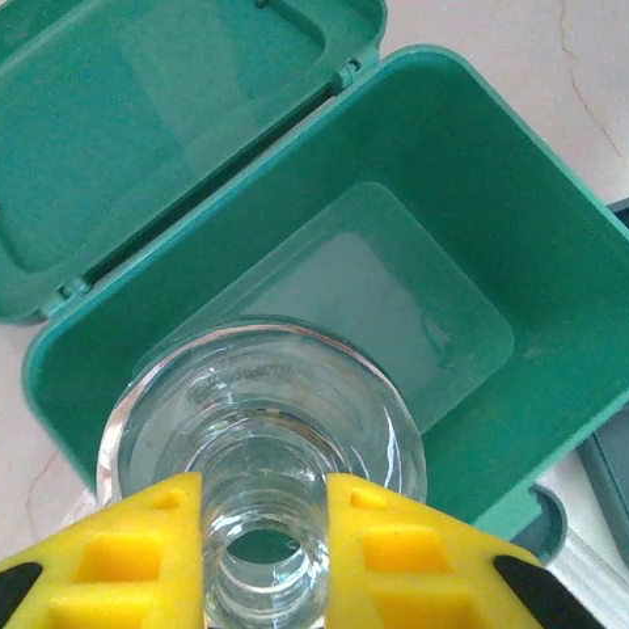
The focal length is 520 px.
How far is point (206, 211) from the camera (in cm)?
20.1
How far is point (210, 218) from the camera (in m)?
0.209
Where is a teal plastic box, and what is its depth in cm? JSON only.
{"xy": [134, 173], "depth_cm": 24.2}
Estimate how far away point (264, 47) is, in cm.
24.8
